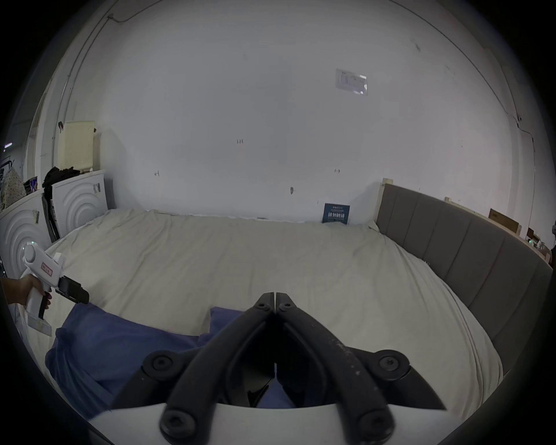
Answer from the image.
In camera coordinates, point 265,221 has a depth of 95.2 centimetres.
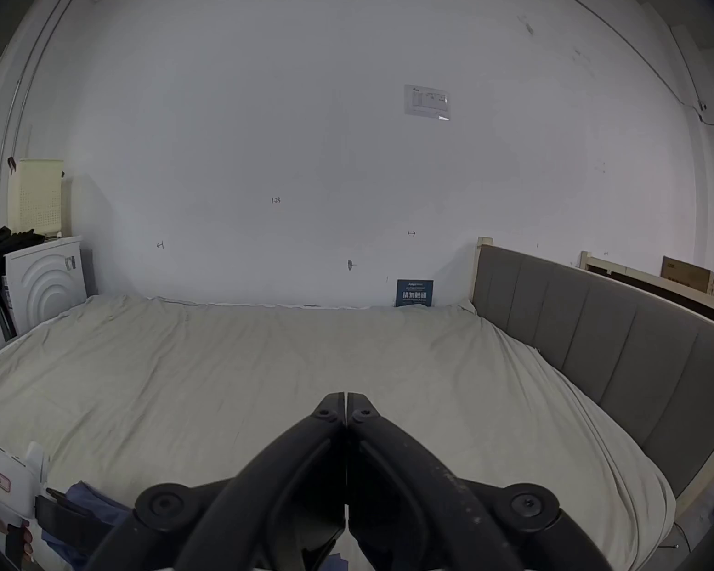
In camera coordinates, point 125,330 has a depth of 68.4 centimetres.
